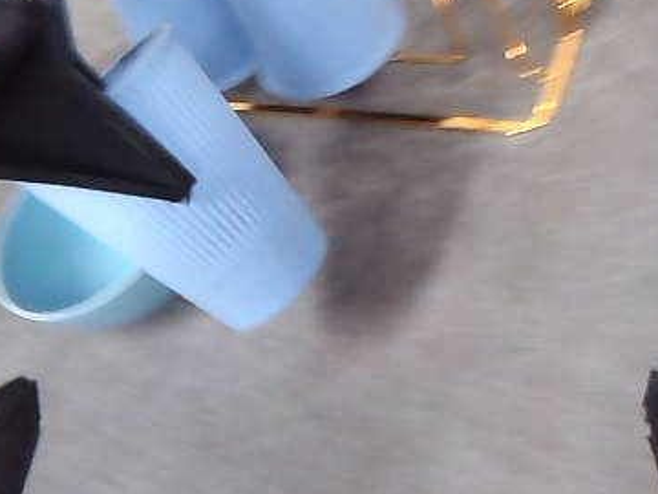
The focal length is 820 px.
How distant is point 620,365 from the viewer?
326 mm

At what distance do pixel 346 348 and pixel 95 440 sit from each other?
14.0cm

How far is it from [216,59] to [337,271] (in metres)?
0.132

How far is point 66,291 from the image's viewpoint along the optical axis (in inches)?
17.89

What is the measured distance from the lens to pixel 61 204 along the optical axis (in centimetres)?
28.2

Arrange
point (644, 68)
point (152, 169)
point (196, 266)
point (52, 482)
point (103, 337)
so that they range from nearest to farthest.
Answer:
point (152, 169)
point (196, 266)
point (644, 68)
point (52, 482)
point (103, 337)

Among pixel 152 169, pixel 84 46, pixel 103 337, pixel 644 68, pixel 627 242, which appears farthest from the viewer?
pixel 84 46

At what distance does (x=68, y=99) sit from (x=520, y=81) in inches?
9.75

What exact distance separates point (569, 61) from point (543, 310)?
0.445ft

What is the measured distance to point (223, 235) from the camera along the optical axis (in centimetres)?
30.3

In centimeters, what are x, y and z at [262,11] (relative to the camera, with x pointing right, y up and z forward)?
(-3.1, 11.0, 38.2)

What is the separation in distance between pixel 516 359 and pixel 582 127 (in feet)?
0.391

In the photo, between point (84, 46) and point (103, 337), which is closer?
point (103, 337)

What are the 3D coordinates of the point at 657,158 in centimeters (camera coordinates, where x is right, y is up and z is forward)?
(14.5, 3.9, 36.2)

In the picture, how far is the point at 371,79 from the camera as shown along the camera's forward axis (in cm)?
46.2

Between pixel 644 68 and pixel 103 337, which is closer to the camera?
pixel 644 68

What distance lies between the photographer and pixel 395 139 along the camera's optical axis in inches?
17.08

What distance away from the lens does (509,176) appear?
0.392 meters

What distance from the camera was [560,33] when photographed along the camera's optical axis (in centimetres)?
41.8

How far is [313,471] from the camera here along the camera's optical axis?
1.187 feet

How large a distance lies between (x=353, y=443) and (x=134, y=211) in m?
0.145

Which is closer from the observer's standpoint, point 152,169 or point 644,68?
point 152,169

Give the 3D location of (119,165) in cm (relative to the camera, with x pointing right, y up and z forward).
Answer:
(-6.5, 2.5, 25.6)
